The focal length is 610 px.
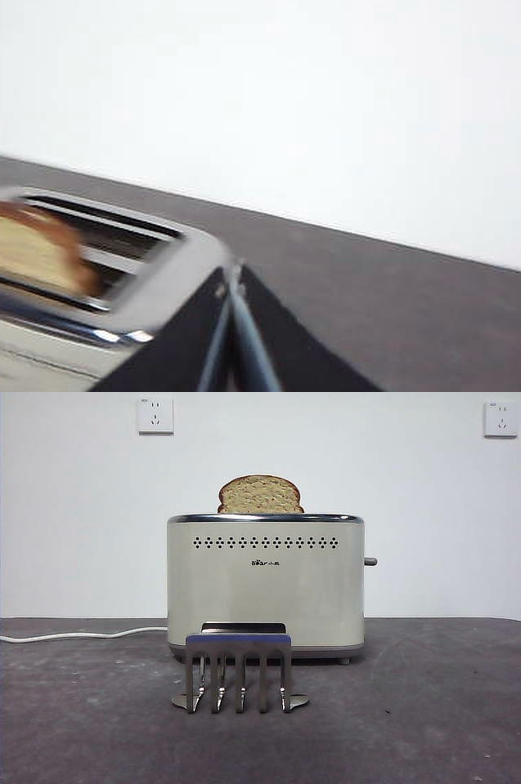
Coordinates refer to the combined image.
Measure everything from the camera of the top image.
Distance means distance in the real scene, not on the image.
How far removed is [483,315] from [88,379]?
487mm

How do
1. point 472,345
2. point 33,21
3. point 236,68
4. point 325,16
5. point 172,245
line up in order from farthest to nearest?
point 33,21 > point 236,68 > point 325,16 > point 472,345 > point 172,245

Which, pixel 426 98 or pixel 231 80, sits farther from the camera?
pixel 231 80

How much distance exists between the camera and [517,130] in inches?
28.98

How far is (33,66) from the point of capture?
908mm

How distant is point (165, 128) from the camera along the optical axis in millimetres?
885

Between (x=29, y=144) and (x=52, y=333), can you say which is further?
(x=29, y=144)

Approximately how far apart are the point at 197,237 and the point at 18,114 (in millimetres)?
592

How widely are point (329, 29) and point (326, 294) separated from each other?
0.32 m

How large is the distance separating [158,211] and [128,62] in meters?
0.22

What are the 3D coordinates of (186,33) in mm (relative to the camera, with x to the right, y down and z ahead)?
(-100, -218, 810)

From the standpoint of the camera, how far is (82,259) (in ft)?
1.41

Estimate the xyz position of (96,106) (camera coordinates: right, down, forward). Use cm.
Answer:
(-24.6, -13.3, 90.6)

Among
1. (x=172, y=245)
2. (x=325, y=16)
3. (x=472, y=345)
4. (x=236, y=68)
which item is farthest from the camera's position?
(x=236, y=68)

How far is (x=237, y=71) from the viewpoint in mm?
813

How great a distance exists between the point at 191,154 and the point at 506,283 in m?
0.45

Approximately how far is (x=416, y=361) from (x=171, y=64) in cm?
48.8

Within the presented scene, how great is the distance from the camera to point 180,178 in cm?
91.7

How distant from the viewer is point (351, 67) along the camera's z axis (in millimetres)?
763

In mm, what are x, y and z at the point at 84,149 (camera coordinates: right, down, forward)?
(-276, -72, 948)

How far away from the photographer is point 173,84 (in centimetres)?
85.0

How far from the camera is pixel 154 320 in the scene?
404 mm

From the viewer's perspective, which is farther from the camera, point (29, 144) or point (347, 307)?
point (29, 144)
